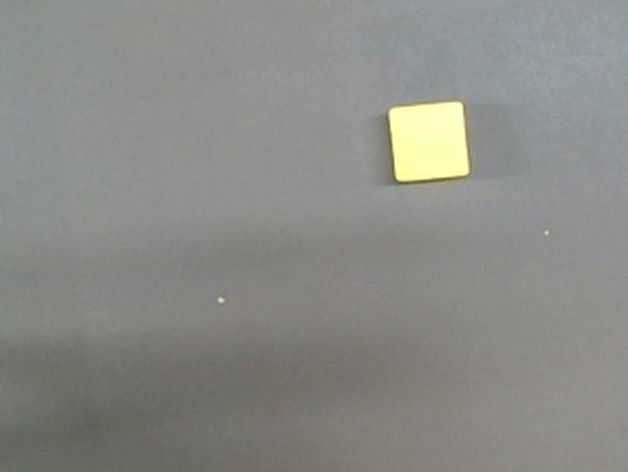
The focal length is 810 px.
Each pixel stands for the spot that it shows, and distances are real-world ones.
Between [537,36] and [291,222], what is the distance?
0.725 feet

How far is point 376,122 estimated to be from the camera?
0.580 metres

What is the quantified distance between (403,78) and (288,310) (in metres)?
0.189

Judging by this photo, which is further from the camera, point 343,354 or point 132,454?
point 132,454

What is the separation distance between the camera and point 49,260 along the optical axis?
63.6 cm

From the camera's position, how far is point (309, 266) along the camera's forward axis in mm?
602

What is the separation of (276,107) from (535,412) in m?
0.294

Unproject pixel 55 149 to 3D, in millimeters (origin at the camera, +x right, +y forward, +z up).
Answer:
(-187, 624, 63)

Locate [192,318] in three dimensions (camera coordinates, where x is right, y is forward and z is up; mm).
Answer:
(-88, 623, -62)

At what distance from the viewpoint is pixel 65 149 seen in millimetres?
623

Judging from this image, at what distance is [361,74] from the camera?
1.895ft

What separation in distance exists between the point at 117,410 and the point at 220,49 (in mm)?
283

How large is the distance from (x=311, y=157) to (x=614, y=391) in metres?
0.282

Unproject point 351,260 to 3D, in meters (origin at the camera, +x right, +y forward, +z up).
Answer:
(0.029, 0.596, -0.018)

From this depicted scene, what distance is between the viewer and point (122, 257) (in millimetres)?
626

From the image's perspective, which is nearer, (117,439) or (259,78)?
(259,78)

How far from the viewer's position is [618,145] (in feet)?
1.810

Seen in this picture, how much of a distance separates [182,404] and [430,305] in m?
0.204

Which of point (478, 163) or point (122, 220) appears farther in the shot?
point (122, 220)

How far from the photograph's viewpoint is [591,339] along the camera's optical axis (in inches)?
22.52

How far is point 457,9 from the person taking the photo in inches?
22.05
